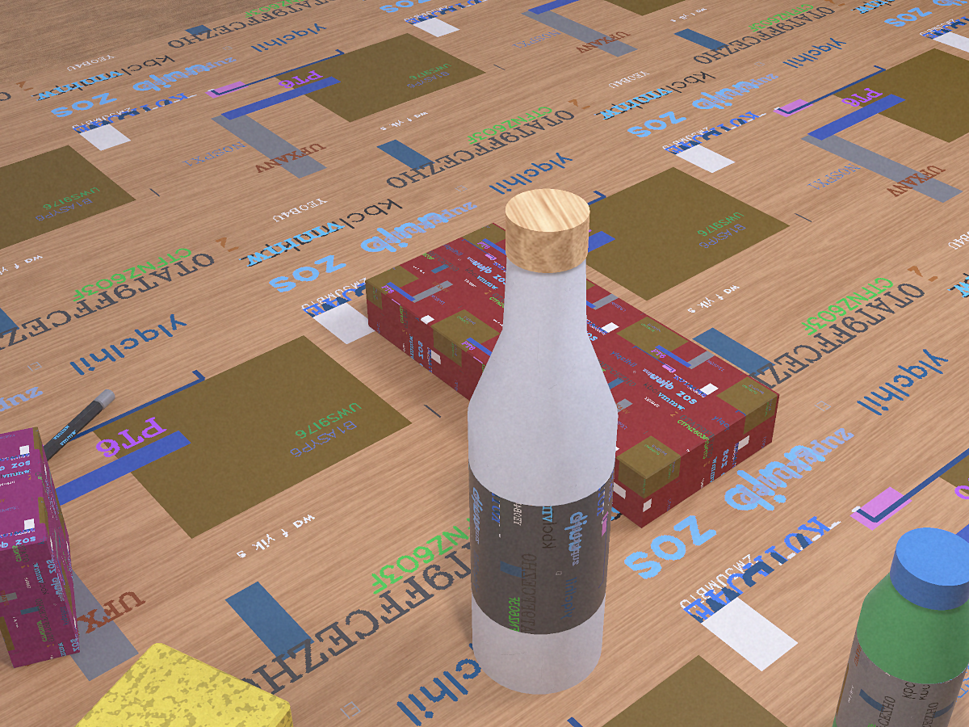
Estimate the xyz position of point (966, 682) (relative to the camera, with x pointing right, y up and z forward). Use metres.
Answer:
(0.216, -0.143, 0.578)

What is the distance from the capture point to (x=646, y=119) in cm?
102.0

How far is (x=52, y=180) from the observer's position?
3.117 feet

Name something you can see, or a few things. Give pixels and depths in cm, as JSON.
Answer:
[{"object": "bottle", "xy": [541, 461], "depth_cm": 49.1}]

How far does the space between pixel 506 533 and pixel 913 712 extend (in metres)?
0.173

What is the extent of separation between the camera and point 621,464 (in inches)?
25.46

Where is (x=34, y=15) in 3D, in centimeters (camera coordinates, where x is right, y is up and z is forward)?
(-112.2, 86.6, 321.5)

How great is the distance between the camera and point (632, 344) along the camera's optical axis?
0.723 m

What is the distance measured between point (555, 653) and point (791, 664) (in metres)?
0.113

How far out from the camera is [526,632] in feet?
1.807

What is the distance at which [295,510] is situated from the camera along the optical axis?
0.670m

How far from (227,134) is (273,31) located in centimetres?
19.9

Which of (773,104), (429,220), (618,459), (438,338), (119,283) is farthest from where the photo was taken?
(773,104)

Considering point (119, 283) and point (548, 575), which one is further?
point (119, 283)

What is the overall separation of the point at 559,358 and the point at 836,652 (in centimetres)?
22.1

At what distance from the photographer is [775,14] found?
1187 mm

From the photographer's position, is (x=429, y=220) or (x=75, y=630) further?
(x=429, y=220)

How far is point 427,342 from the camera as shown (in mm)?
750
